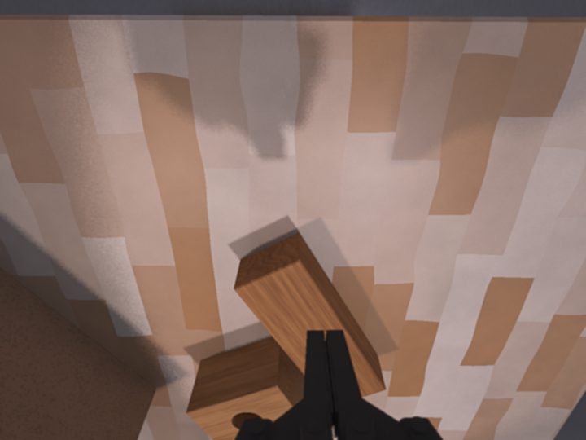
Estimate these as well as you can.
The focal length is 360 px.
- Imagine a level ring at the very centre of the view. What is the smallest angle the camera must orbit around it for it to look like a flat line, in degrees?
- about 60 deg
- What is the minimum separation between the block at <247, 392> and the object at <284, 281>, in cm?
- about 1.2 cm
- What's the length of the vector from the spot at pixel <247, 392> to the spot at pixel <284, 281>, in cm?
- about 9.0 cm
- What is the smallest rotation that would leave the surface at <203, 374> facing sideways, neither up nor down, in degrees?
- about 0 deg
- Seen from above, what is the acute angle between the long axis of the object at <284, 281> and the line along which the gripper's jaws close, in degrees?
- about 62 deg
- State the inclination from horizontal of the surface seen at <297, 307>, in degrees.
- about 0 deg
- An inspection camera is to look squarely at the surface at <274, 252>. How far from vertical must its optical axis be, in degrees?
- about 90 deg
